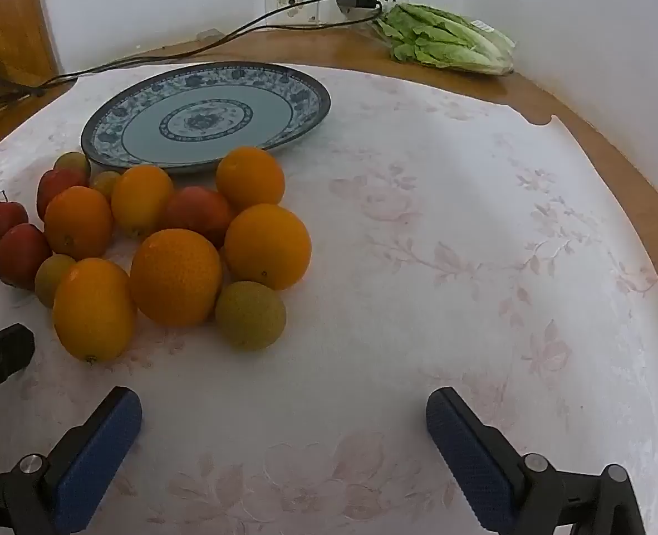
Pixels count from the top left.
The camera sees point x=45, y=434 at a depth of 84 millimeters.
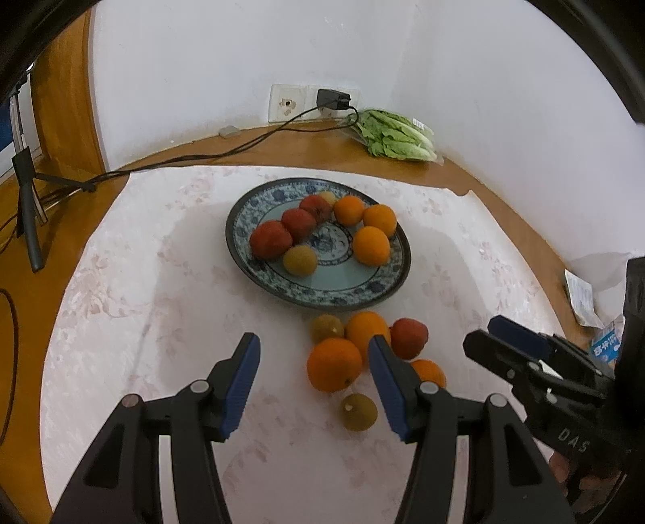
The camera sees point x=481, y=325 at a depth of 212 millimeters.
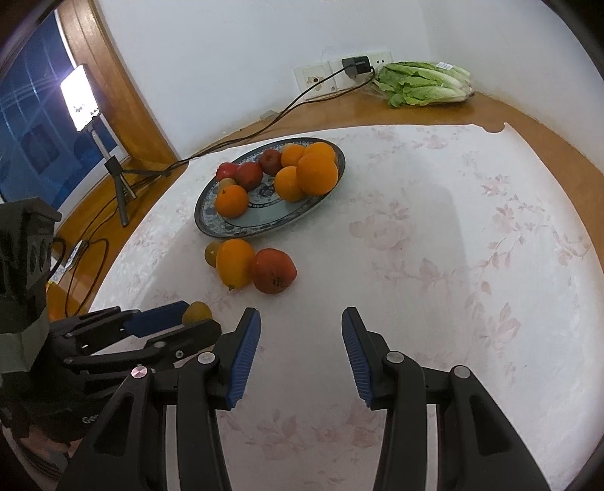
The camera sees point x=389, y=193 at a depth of 200 millimeters.
